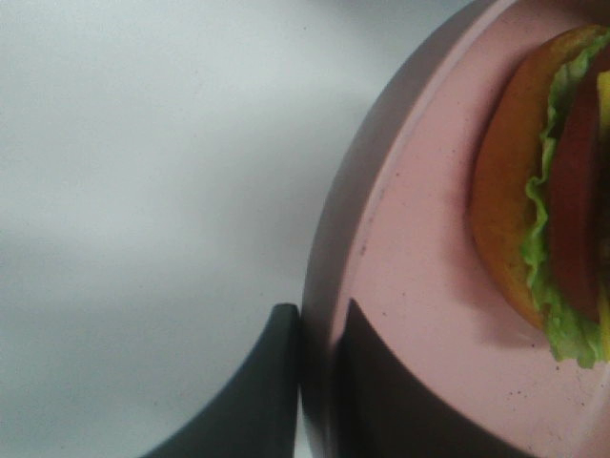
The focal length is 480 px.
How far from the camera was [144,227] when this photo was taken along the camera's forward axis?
218 mm

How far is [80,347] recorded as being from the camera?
215 millimetres

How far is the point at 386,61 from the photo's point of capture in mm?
275

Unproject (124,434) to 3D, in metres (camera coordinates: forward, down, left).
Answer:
(0.240, 0.111, 0.090)

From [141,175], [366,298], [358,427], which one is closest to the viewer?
[358,427]

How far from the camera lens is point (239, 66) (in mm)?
224

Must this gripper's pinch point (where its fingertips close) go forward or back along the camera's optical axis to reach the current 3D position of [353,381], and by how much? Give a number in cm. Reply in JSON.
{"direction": "back", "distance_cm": 3.9}

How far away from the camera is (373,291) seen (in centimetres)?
12.7

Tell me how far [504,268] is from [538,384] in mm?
50

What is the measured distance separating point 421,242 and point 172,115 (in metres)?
0.129

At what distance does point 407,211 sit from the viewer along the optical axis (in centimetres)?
13.0

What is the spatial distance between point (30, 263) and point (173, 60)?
0.102 meters

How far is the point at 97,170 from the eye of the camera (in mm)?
201

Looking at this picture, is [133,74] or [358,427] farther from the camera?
[133,74]

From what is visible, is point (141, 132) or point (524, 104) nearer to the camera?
point (524, 104)

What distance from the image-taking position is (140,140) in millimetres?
206

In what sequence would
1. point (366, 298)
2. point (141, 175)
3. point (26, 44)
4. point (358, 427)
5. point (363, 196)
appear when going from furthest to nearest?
point (141, 175)
point (26, 44)
point (366, 298)
point (363, 196)
point (358, 427)

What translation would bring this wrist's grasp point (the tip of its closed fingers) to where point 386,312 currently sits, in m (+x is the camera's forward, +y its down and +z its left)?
(0.011, -0.004, -0.022)

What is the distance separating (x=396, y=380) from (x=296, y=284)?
197mm

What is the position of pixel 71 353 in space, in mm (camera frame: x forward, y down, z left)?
(213, 63, 104)

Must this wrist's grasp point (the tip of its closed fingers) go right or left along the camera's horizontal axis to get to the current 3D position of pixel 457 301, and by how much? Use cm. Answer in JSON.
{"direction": "right", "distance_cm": 4.6}

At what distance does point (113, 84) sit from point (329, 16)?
0.376 feet

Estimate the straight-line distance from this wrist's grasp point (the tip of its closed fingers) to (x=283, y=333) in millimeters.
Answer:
24

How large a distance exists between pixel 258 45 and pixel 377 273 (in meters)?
0.145

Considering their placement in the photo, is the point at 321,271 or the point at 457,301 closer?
the point at 321,271

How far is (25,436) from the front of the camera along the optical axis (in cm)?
21.1

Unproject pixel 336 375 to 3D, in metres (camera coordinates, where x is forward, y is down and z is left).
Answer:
(0.087, 0.030, -0.006)
